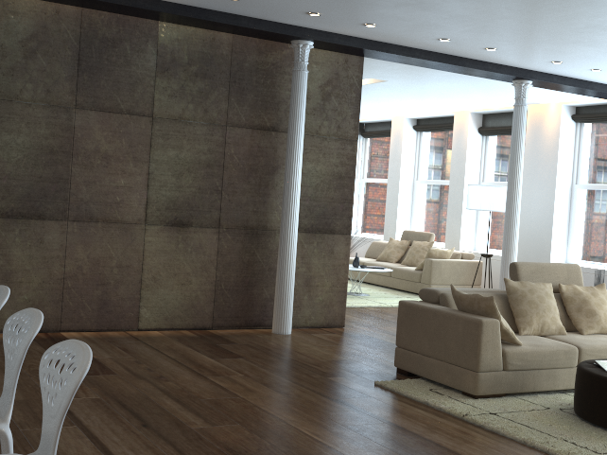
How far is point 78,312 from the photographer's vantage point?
24.9 ft

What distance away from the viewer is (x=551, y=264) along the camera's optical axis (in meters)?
7.25

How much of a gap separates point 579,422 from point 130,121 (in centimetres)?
463

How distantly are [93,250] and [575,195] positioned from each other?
764cm

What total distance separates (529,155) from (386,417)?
8318mm

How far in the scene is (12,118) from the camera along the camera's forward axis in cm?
720

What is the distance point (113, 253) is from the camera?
7.71 metres

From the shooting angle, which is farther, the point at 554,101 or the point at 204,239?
the point at 554,101

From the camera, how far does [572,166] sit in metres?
12.4

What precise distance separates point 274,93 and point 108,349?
308 centimetres

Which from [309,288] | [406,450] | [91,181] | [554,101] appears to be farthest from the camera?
[554,101]

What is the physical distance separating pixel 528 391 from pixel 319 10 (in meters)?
3.63

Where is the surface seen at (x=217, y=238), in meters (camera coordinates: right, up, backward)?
(-0.84, -0.11, -8.21)

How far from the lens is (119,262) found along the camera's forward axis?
25.4ft

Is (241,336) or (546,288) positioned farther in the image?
(241,336)

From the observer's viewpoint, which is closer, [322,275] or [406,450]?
[406,450]

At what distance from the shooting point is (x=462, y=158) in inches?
556

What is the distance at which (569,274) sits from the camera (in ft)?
24.0

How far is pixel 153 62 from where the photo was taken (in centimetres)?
778

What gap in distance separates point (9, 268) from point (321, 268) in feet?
10.3

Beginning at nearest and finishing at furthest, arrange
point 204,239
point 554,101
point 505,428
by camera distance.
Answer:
point 505,428 → point 204,239 → point 554,101

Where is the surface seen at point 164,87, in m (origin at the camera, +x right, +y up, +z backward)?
(-1.31, 1.31, -7.84)

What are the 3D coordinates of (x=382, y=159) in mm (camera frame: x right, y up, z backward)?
(1588, 1371, -16839)
